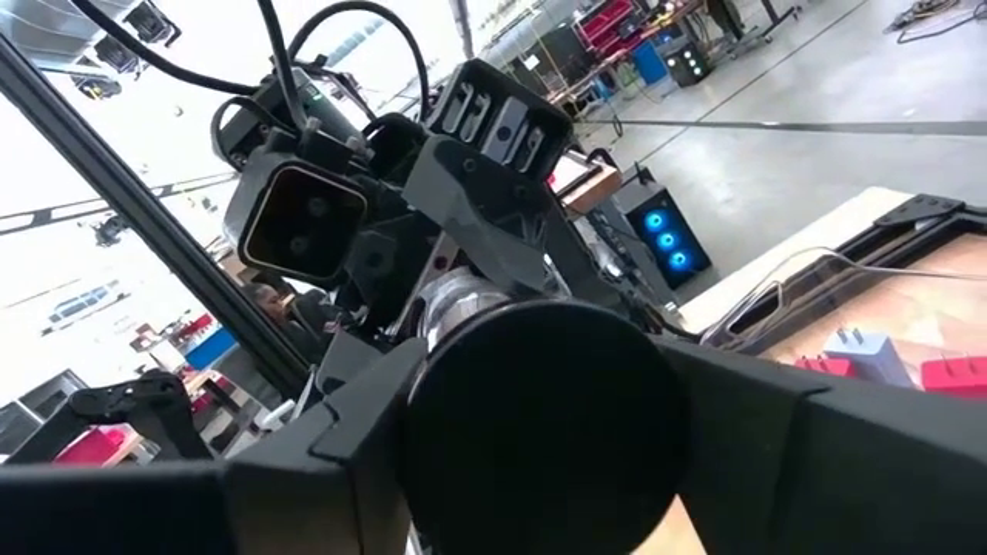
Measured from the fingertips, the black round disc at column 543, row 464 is 0.03 m away.
